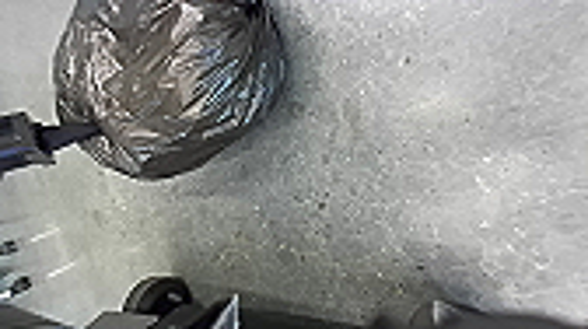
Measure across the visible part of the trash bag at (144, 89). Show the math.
Real size ~ 28.8 cm
Edge pixels: (57, 89), (278, 89)
Apparent size = 278 - 57 = 221 px
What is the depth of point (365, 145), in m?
0.432
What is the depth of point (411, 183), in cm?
41.0
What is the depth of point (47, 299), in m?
1.290
